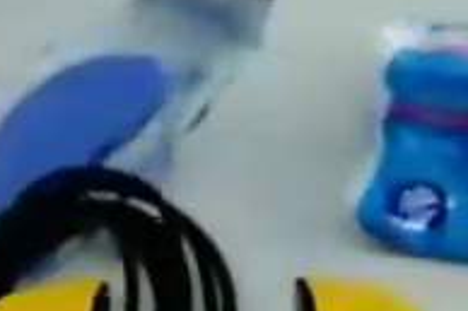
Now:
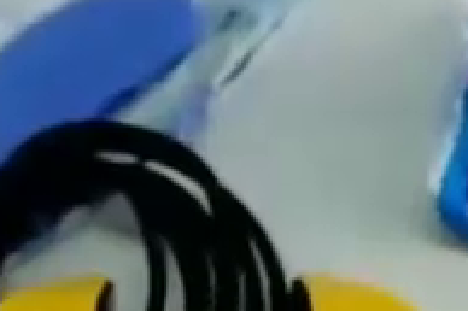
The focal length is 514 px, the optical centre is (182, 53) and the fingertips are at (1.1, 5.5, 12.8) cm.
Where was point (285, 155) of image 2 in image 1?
[237, 186]
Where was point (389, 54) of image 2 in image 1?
[327, 93]
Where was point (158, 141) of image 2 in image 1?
[134, 181]
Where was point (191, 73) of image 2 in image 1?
[161, 124]
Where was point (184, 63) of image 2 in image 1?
[155, 117]
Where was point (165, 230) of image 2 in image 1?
[138, 253]
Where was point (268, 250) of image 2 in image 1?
[221, 265]
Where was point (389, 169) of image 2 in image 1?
[323, 192]
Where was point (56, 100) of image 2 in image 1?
[52, 152]
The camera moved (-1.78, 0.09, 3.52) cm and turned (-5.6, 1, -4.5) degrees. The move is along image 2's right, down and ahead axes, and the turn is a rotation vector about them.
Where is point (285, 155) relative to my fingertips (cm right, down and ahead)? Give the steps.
Match in image 1: (237, 186)
Lens distortion: small
Corrected for the turn = (237, 186) rotated by (5.6, -1, 4.5) degrees = (218, 137)
Parallax in x = 218 - 285 = -67 px
Pixels from centre = 218 - 182 = 36 px
Depth = (focal length * move right - pixels from centre * move ahead) / parallax = (514 * (-1.78) - 36 * 3.52) / (-67) = (-914.92 - 126.72) / (-67) = -1041.64 / (-67) = 15.5 cm
Right of the camera ≈ 3.2 cm
Down from the camera ≈ 3.2 cm
From the fingertips = (right, down, depth) - fingertips = (3.2, 3.2, 15.5) - (1.1, 5.5, 12.8) = (2.1, -2.3, 2.7) cm
Between the fingers? no
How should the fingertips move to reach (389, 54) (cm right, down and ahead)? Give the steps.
Match in image 1: (327, 93)
Lens distortion: too large to triangulate
Estimated depth ≈ 17.2 cm
Right of the camera ≈ 7.3 cm
Down from the camera ≈ 0.0 cm
From the fingertips = (right, down, depth) - fingertips = (7.3, 0.0, 17.2) - (1.1, 5.5, 12.8) = (6.2, -5.5, 4.4) cm
Between the fingers? no
